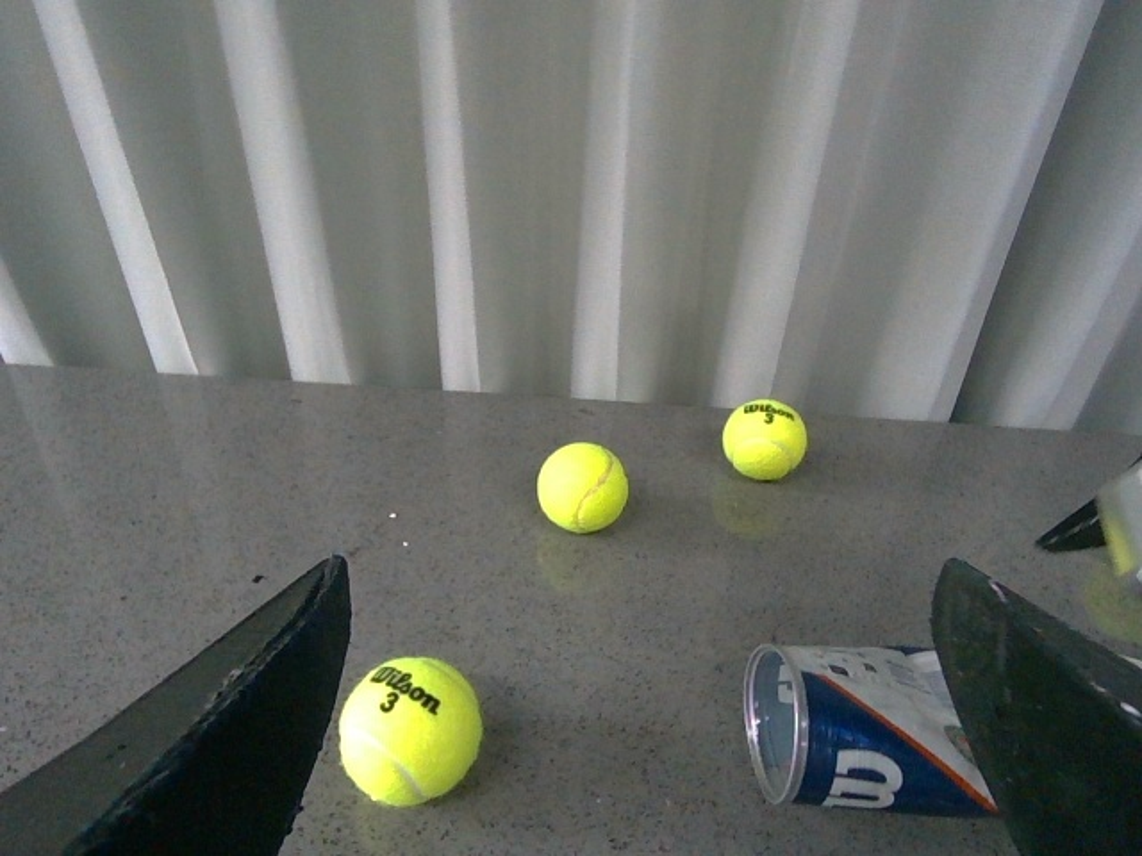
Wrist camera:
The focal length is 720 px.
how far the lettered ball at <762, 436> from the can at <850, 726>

The real-world distance between the lettered ball at <762, 436> and the can at <850, 726> is approximately 12.0in.

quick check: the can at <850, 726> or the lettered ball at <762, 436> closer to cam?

Of the can at <850, 726> and the lettered ball at <762, 436>, nearest the camera position is the can.

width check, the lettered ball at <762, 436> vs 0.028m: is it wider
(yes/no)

yes

